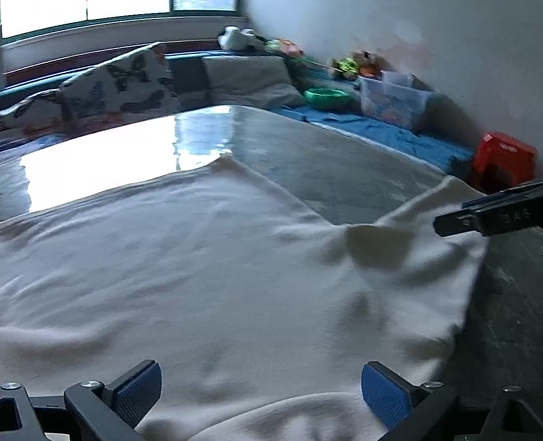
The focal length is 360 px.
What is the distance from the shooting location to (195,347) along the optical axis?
0.583ft

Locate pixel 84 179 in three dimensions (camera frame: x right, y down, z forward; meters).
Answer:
(-0.219, -0.056, 0.388)

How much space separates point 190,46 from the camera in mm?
2394

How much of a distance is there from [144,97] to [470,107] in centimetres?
176.8

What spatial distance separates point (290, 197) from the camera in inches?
12.68

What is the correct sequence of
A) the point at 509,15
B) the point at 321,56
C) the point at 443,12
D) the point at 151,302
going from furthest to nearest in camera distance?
1. the point at 321,56
2. the point at 443,12
3. the point at 509,15
4. the point at 151,302

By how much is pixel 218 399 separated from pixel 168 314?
0.067m

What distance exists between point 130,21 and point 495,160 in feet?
8.215

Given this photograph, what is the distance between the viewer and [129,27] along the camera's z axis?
7.461ft

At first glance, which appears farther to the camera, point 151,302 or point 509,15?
point 509,15

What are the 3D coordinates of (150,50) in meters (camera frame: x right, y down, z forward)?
(-0.634, -0.940, 1.730)

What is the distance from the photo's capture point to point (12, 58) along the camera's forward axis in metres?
1.778

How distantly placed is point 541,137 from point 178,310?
2.026 meters

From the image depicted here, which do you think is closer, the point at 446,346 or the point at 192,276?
the point at 446,346

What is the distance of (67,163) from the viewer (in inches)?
17.44

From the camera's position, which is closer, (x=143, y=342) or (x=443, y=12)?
(x=143, y=342)

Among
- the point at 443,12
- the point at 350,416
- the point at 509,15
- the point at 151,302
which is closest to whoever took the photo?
the point at 350,416

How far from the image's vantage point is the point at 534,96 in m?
1.449

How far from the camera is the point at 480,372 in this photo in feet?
0.561

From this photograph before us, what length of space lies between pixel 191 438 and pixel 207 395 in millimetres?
25

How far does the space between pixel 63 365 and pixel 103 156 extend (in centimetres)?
36.5

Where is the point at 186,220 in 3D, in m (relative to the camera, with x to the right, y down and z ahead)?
(-0.070, -0.001, 0.292)

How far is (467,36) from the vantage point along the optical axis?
1.626 meters
